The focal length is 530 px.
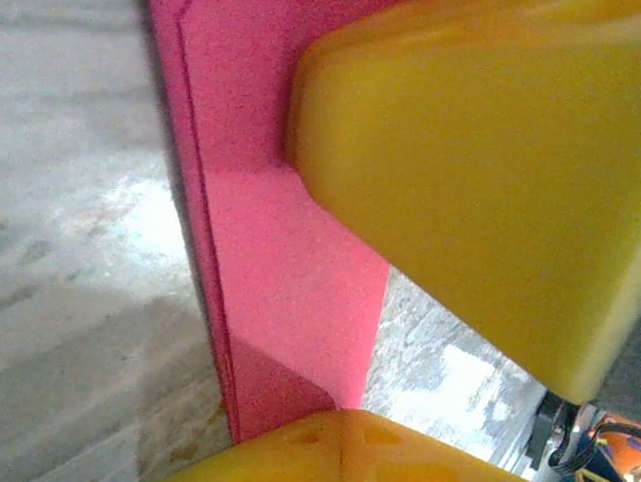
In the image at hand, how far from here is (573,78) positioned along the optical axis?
38 millimetres

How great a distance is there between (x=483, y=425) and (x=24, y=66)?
0.210 metres

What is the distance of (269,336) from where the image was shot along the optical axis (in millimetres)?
71

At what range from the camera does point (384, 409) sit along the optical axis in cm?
11.8

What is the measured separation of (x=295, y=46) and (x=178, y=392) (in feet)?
0.139

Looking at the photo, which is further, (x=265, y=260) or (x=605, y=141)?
(x=265, y=260)

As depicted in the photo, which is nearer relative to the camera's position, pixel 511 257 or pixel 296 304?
pixel 511 257

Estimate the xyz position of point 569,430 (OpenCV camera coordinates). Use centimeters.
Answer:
(16.5, 12.6, 34.3)

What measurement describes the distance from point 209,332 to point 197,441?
0.054 ft

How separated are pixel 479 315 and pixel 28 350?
0.041 metres

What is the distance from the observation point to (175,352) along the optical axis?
0.200 ft

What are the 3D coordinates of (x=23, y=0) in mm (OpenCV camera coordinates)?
(-21, -17, 37)

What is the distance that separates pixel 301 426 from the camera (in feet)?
0.270

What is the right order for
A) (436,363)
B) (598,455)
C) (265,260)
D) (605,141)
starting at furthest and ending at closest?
1. (598,455)
2. (436,363)
3. (265,260)
4. (605,141)

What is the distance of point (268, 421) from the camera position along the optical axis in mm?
79

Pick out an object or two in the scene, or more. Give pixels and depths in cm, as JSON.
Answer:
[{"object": "paper", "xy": [257, 190], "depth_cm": 6.0}]

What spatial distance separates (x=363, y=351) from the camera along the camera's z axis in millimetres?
94

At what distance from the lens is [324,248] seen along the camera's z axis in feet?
0.242
